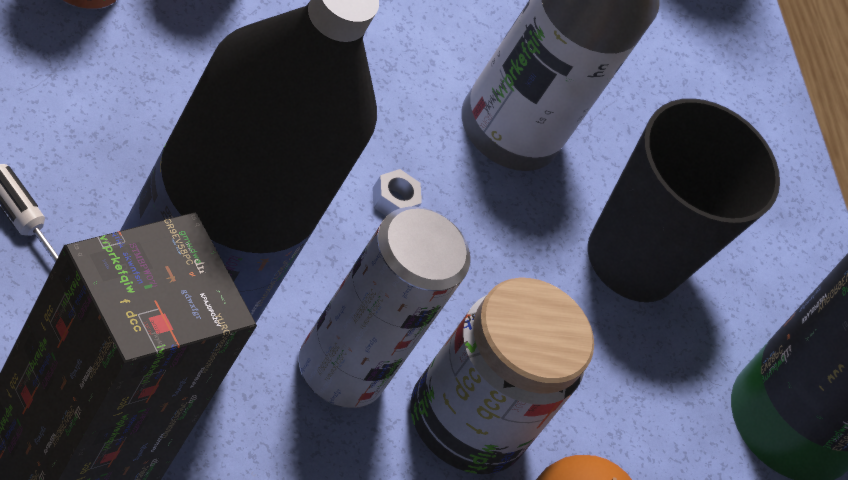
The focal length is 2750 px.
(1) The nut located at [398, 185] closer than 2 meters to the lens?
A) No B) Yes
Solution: B)
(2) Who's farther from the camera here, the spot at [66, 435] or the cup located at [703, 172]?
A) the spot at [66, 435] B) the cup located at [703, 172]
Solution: B)
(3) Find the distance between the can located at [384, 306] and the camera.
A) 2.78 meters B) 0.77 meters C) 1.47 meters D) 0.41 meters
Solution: C)
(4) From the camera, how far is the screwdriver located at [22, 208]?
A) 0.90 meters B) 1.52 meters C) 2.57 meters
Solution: B)
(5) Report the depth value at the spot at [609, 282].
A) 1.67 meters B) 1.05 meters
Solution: A)
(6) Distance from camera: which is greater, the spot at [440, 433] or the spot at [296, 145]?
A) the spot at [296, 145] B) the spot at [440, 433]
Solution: B)
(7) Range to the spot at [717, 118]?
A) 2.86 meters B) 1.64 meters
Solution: B)
